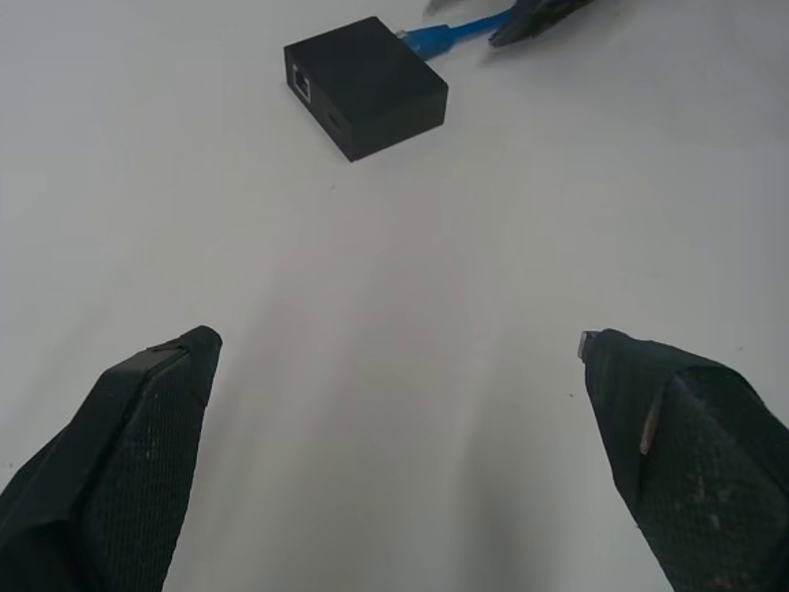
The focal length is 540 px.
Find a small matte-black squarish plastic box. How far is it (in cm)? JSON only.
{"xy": [371, 92], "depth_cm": 20.3}
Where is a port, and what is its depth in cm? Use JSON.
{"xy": [300, 81], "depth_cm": 21.6}
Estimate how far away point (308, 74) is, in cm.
20.8
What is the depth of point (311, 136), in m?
0.211
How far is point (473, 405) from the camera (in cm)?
15.1
